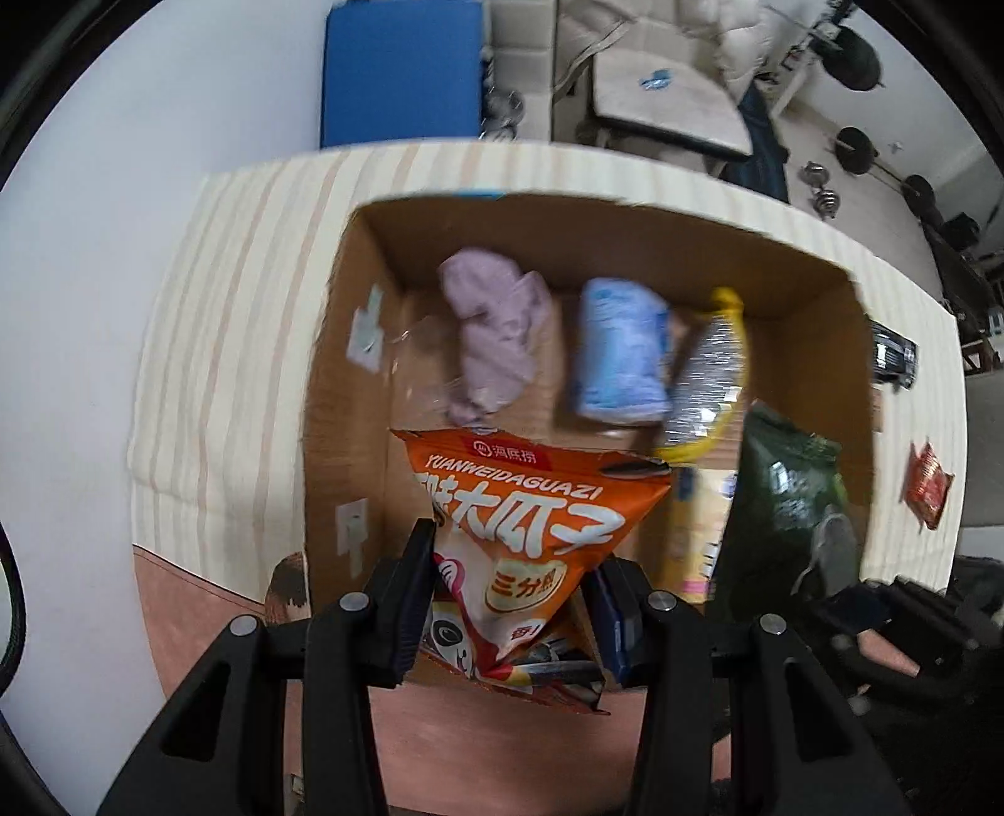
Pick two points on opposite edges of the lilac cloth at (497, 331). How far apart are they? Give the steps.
Actual span ≈ 9.2 cm
Edges: (491, 252), (504, 406)
Span in the image = √((504 - 491)² + (406 - 252)²) = 155 px
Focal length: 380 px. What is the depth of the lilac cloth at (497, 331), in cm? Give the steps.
Depth = focal length · actual span / span in the image = 380 · 9.2 / 155 = 22.6 cm
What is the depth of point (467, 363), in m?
0.224
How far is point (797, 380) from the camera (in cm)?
23.8
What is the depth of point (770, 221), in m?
0.277
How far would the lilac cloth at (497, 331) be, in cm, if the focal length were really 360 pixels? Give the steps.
Depth = focal length · actual span / span in the image = 360 · 9.2 / 155 = 21.4 cm
